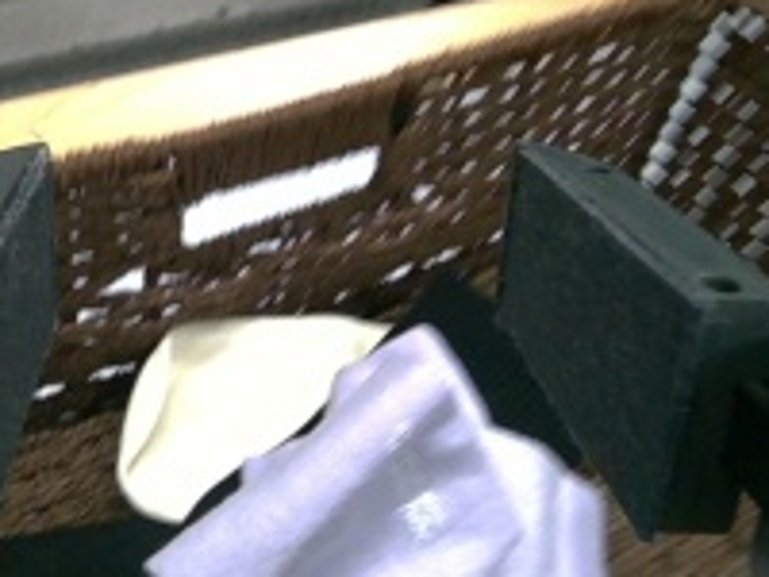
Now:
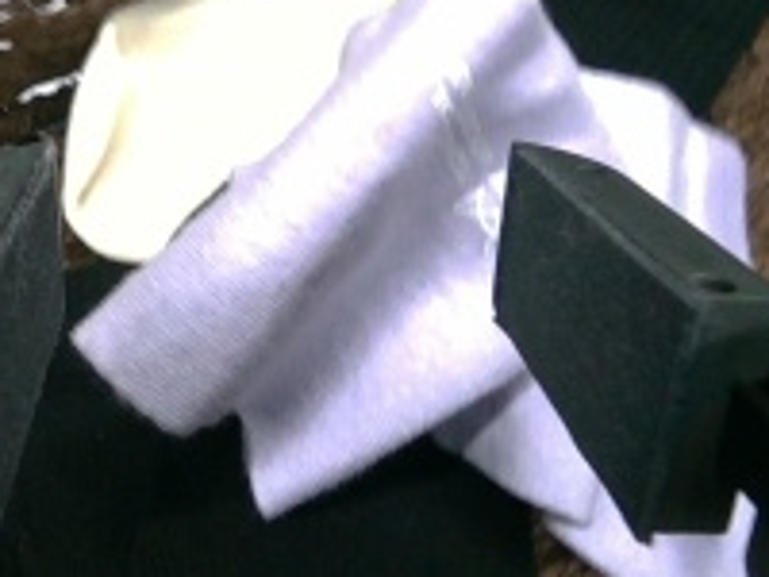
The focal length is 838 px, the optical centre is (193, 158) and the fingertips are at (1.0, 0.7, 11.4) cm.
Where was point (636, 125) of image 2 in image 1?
[518, 474]
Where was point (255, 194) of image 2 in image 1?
[275, 483]
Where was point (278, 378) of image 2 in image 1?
out of view
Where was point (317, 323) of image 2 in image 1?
out of view
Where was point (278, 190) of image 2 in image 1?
[289, 482]
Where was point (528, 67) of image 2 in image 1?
[449, 426]
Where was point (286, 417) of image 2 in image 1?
out of view
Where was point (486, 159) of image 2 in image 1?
[419, 482]
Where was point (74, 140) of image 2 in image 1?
[131, 420]
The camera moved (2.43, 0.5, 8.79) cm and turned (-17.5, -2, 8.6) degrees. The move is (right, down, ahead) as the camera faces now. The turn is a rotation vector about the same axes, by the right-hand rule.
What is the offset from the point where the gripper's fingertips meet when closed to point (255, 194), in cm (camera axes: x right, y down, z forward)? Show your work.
Match in image 1: (275, 483)
Lens distortion: small
Corrected for the turn = (275, 483) rotated by (17.5, 2, -8.6) degrees = (325, 197)
Parallax in x = 325 - 255 = 70 px
Pixels from centre = 325 - 193 = 132 px
Depth = (focal length × move right - pixels from centre × move ahead) / parallax = (838 × 2.43 - 132 × 8.79) / 70 = (2036.34 - 1160.28) / 70 = 876.06 / 70 = 12.5 cm
Right of the camera = (x - centre x) × depth / focal length = (255 - 193) × 12.5 / 838 = 0.9 cm
Down from the camera = (y - centre y) × depth / focal length = (194 - 158) × 12.5 / 838 = 0.5 cm
Offset = (right, down, depth) - fingertips = (0.9, 0.5, 12.5) - (1.0, 0.7, 11.4) = (-0.1, -0.2, 1.1) cm
Would closing now pinch that exact spot? maybe
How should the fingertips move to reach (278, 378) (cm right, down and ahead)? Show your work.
Match in image 1: out of view, so can't triangulate
Estimated depth ≈ 13.3 cm
Right of the camera = (x - centre x) × depth / focal length = (278 - 193) × 13.3 / 838 = 1.3 cm
Down from the camera = (y - centre y) × depth / focal length = (378 - 158) × 13.3 / 838 = 3.5 cm
Offset = (right, down, depth) - fingertips = (1.3, 3.5, 13.3) - (1.0, 0.7, 11.4) = (0.3, 2.8, 1.9) cm
Would closing now pinch that exact spot? no
